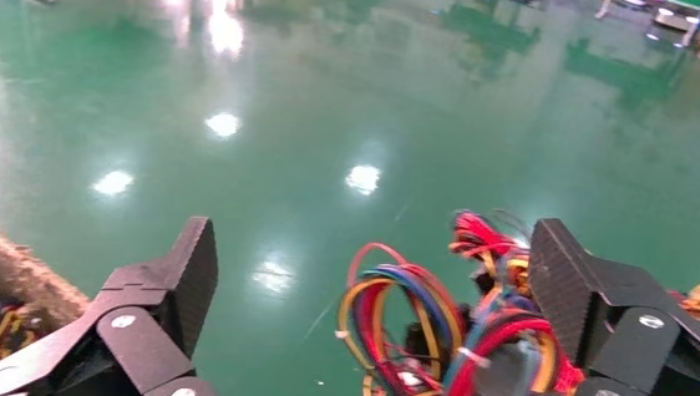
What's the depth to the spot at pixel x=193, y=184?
About 209.4 centimetres from the camera.
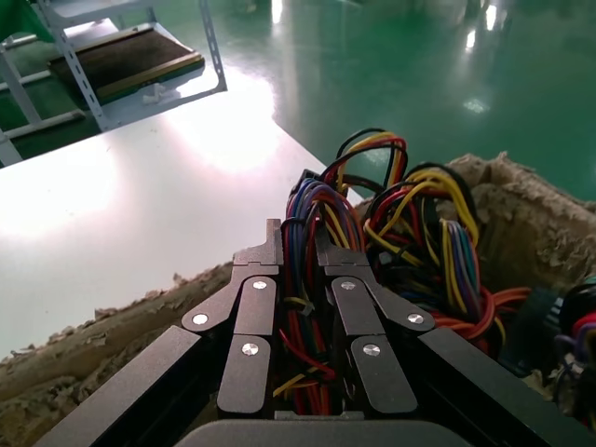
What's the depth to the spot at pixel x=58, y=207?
About 66.2 centimetres from the camera.
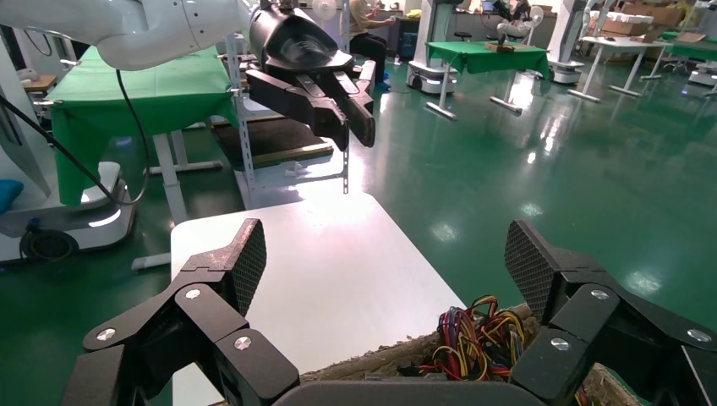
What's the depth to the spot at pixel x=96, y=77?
About 141.7 centimetres from the camera.
